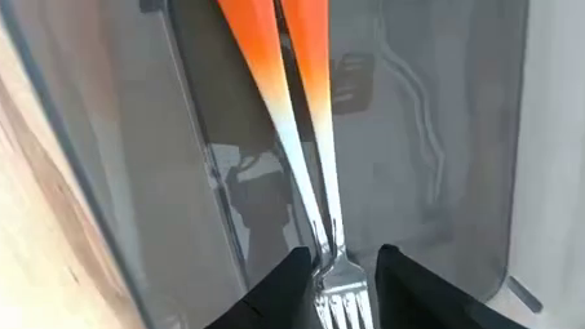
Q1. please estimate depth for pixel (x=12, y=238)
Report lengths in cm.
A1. 15.6 cm.

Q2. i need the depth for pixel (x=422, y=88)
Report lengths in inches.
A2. 6.2 in.

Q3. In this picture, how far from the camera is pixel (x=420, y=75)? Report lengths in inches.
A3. 6.1 in.

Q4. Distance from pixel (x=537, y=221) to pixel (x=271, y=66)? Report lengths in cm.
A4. 15.2 cm.

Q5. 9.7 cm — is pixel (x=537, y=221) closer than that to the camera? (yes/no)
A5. No.

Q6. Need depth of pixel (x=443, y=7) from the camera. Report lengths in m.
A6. 0.146 m.

